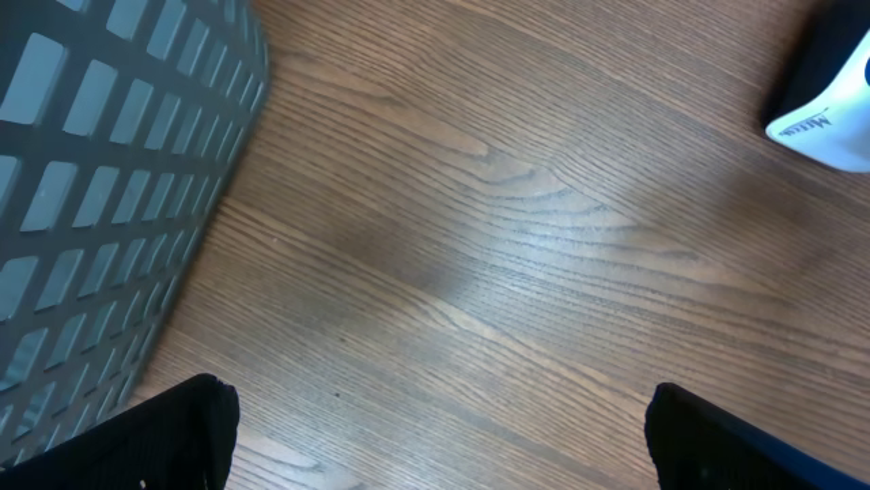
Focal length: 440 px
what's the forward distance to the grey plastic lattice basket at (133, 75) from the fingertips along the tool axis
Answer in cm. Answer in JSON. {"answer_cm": 10.6}
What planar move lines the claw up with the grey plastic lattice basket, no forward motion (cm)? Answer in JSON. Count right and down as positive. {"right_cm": -11.5, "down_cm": -5.7}
